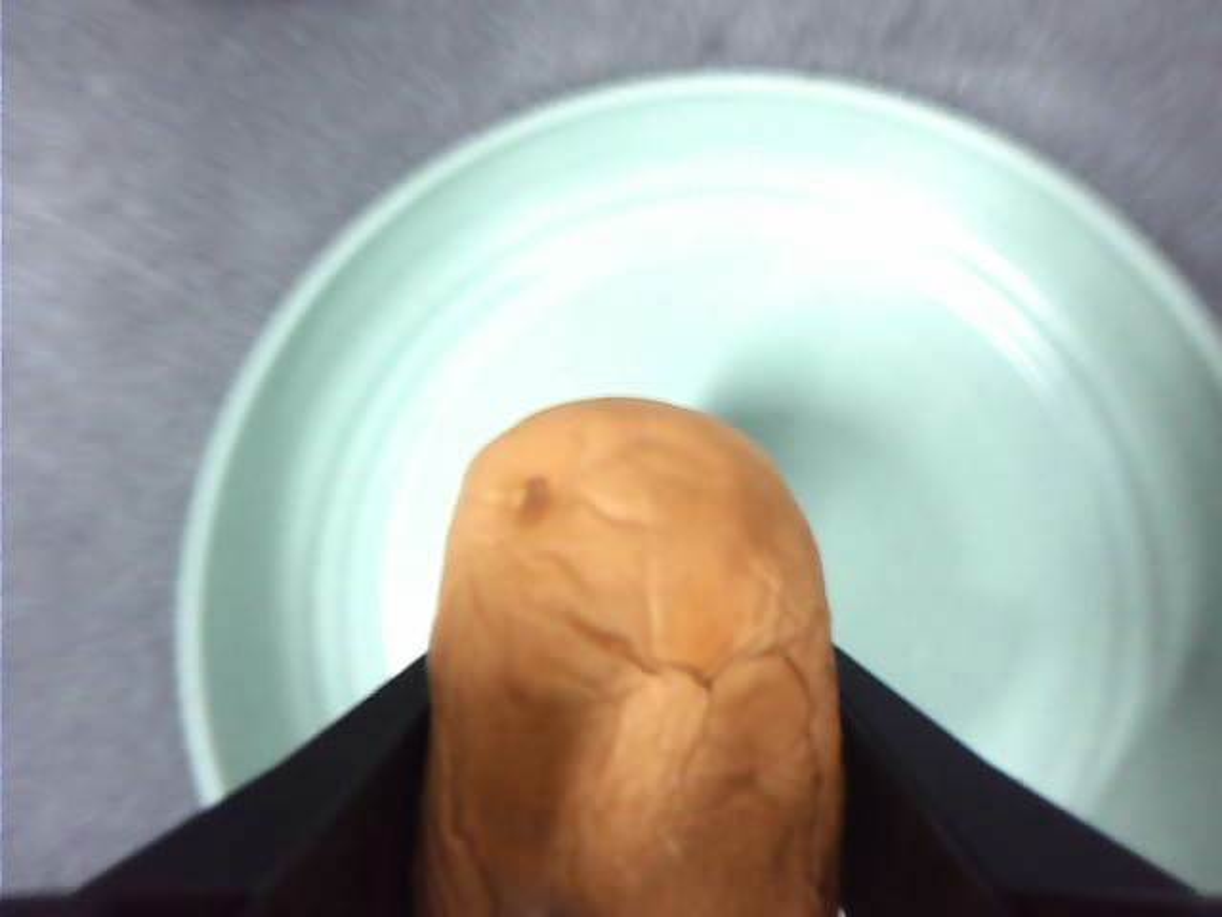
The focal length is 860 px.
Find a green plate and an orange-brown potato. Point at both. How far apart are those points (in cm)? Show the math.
Green plate: at (978, 377), depth ≈ 17.1 cm
Orange-brown potato: at (634, 744), depth ≈ 8.4 cm
Offset across the image ≈ 8.1 cm
Depth offset = 17.1 - 8.4 = 8.7 cm
Straight-line distance = sqrt(offset across the image^2 + depth offset^2) = sqrt(8.1^2 + 8.7^2) = 11.9 cm
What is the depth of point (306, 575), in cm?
18.2
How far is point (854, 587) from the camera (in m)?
0.170
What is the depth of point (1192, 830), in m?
0.148
